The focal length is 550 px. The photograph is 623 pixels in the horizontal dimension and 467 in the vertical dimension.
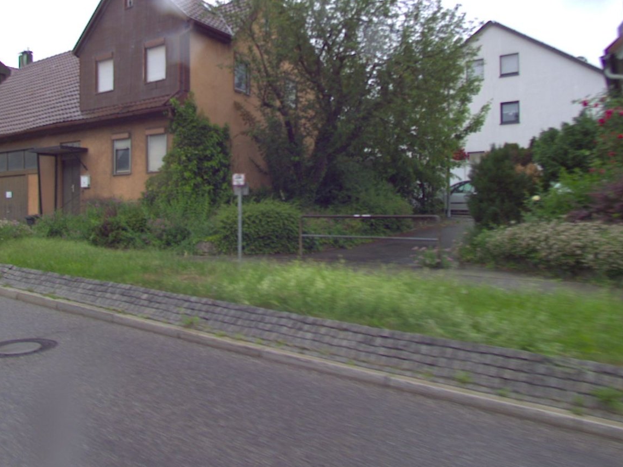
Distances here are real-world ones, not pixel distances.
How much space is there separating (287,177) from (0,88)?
17.4 meters

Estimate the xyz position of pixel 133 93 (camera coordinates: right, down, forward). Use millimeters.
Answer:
(-5544, -4221, 16222)

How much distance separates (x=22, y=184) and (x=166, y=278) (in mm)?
14541

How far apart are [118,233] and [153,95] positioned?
4297mm

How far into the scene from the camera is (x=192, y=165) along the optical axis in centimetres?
1524

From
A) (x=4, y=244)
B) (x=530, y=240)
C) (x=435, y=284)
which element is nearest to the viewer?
(x=435, y=284)

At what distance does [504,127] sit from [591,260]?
2644cm

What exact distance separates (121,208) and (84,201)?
304cm

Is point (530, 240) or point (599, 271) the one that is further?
point (530, 240)

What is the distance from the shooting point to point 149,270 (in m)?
8.58

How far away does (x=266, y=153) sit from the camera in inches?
692

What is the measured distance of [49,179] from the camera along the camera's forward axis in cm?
1842

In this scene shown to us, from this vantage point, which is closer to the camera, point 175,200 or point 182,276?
point 182,276

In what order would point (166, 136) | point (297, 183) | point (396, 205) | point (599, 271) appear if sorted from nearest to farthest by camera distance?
point (599, 271)
point (166, 136)
point (297, 183)
point (396, 205)

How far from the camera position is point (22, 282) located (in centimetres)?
866

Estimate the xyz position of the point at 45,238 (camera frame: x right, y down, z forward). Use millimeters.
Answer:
(-6636, 140, 12895)

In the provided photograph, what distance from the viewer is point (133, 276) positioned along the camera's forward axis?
25.1 ft

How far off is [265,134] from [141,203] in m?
4.20

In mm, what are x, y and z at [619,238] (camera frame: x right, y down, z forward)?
(4337, 46, 8492)

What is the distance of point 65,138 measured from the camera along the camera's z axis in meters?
18.1

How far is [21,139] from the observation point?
1909 centimetres

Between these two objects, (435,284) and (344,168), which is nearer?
(435,284)

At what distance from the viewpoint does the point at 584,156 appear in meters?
12.0
